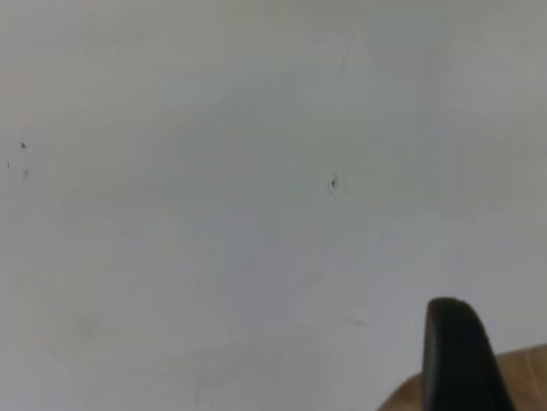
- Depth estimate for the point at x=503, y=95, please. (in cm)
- 48.4 centimeters
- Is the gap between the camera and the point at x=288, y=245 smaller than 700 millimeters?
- Yes
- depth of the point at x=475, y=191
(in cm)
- 46.0 centimeters
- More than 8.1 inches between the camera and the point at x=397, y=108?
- Yes
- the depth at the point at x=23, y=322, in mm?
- 446 millimeters
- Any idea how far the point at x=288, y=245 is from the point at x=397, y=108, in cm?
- 12.6 centimeters
